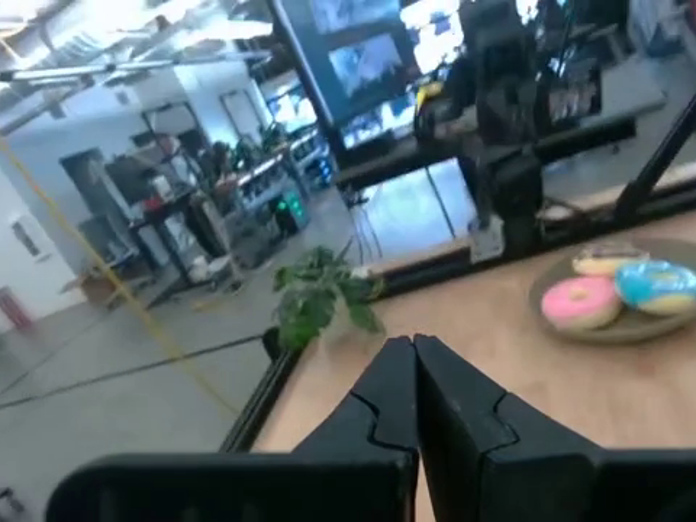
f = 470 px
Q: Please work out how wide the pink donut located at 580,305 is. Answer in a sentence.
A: It measures about 8.3 cm.
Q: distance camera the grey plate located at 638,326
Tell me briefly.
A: Looks like 47.7 cm.
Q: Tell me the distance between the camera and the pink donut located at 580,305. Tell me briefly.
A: 50.7 cm from the camera.
